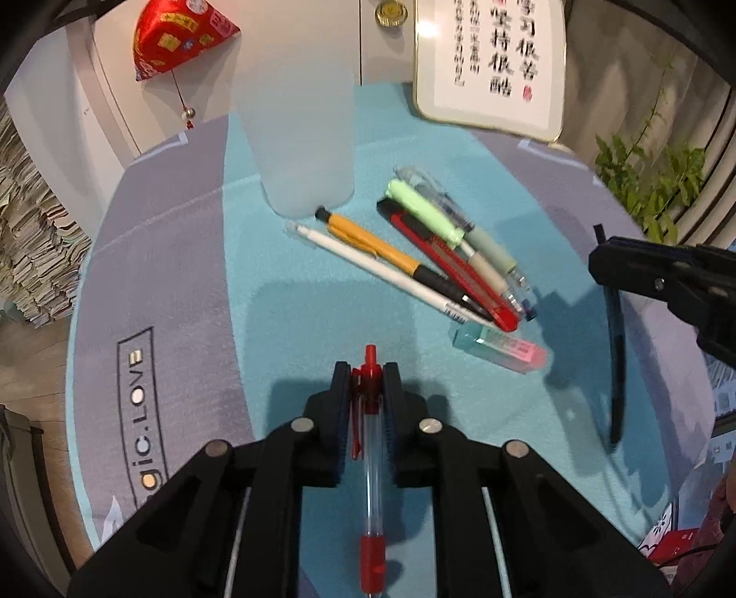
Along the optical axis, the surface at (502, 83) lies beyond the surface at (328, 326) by 7 cm.
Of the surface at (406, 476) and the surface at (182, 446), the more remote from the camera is the surface at (182, 446).
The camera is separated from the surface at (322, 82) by 11 cm.
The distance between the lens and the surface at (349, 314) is 16 cm.
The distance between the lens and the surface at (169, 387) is 13 cm.
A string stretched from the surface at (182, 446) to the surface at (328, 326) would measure 11 cm.
